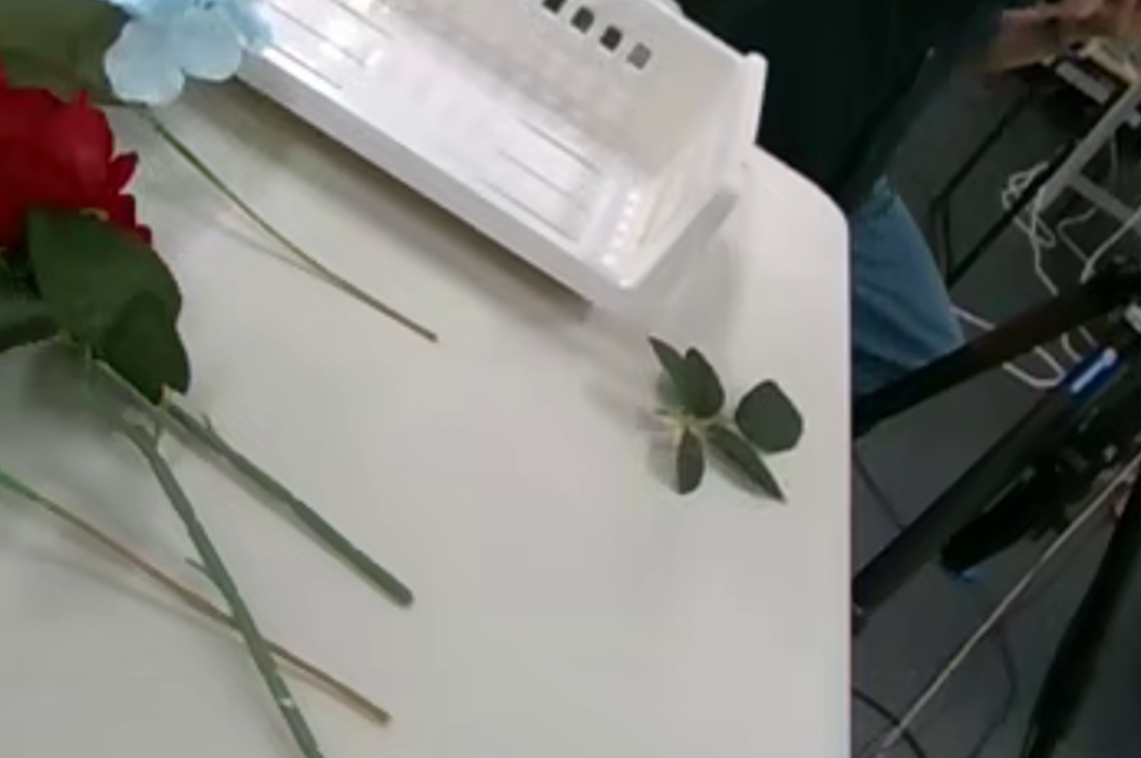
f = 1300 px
Q1. If the camera focused exactly on the big leaf at (120, 301), would the dark green leaf at (766, 416) be blurred because it lies behind the focus or in front of the focus?
A1. Behind the focus

Q2. Starting at the dark green leaf at (766, 416) in the picture, which horizontal direction leads away from the blue bloom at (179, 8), left or right?
A2. Right

Q3. If the photo were a map with north at the top, would the blue bloom be north of the big leaf at (120, 301)?
A3. Yes

Q4. Suppose someone at the camera is told the blue bloom is leftward of the dark green leaf at (766, 416). Were they told the truth?
A4. Yes

Q5. Assuming identical actual sizes, which would cover more pixels: the dark green leaf at (766, 416) or the big leaf at (120, 301)?
A5. The big leaf

Q6. When a scanner sweeps this picture from top to bottom, does it reach the dark green leaf at (766, 416) earlier than the blue bloom?
A6. No

